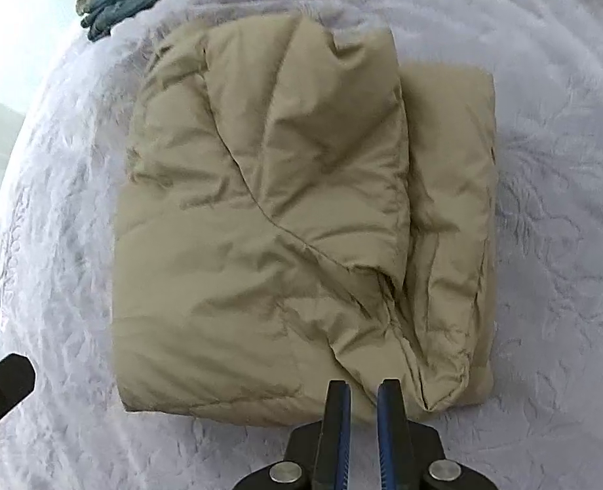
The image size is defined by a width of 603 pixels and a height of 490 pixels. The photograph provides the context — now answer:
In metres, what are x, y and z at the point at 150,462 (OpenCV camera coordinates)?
(-0.157, 0.205, 0.335)

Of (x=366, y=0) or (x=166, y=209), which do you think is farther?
(x=366, y=0)

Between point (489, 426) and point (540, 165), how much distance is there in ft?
0.669

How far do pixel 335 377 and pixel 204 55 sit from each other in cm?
24.7

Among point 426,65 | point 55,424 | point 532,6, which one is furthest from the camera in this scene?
point 55,424

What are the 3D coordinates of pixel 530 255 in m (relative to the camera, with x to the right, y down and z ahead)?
(0.164, 0.005, 0.257)

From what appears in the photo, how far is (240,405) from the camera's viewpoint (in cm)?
20.9

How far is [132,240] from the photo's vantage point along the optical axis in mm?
273

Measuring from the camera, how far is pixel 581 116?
0.273 m

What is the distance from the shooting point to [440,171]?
0.715 ft

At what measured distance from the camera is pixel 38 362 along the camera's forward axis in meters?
0.469

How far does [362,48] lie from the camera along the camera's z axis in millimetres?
209

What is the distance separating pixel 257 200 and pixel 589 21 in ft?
1.306

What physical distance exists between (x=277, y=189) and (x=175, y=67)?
159 millimetres

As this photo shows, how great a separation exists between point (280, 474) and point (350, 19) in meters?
0.467

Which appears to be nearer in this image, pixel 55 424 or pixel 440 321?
pixel 440 321

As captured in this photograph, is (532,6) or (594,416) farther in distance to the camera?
(532,6)

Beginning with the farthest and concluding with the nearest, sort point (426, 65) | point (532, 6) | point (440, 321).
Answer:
point (532, 6) → point (426, 65) → point (440, 321)

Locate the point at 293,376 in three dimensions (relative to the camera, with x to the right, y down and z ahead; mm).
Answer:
(-5, 68, 201)

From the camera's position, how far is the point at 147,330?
240 mm

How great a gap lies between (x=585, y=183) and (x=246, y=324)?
268 mm

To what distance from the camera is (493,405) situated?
234 mm

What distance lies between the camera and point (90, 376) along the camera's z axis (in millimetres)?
410
